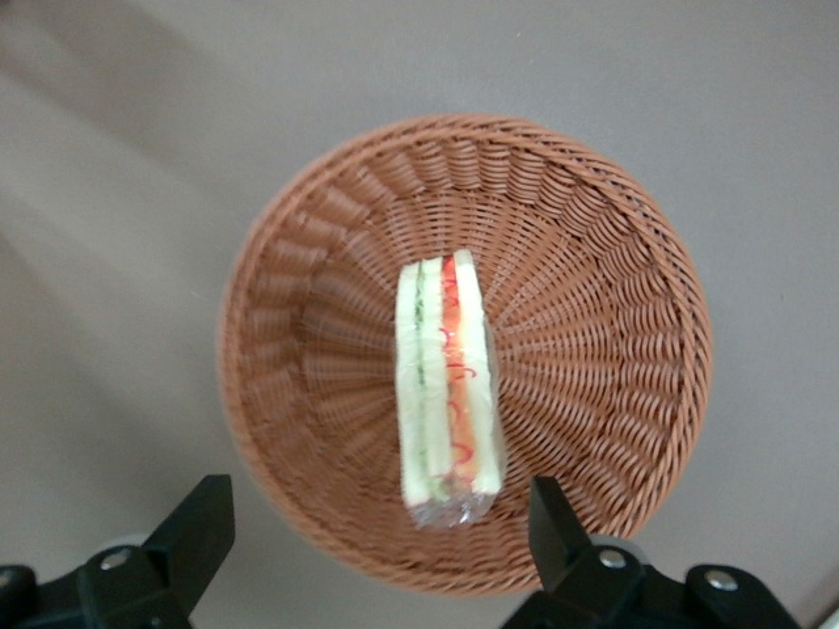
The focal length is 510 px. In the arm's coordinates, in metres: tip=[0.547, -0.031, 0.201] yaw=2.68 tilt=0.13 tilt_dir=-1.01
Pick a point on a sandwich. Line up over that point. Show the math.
Sandwich: pixel (450, 385)
Spot straight below the gripper: (418, 407)
Gap right in the picture ≈ 0.016 m
Gap up in the picture ≈ 0.010 m
Picture right, in the arm's axes = (cos(yaw), sin(yaw)) = (cos(2.68), sin(2.68)) = (-0.895, 0.445)
Picture up, in the arm's axes = (-sin(yaw), cos(yaw)) = (-0.445, -0.895)
Move = gap right · picture right + gap up · picture up = 0.016 · (-0.895, 0.445) + 0.010 · (-0.445, -0.895) = (-0.019, -0.002) m
Target = tip + move = (0.547, -0.031) + (-0.019, -0.002) = (0.528, -0.033) m
Length of the move = √((-0.019)² + (-0.002)²) = 0.019 m
Lined up before the move (within 0.02 m)? 0.019 < 0.02, so yes
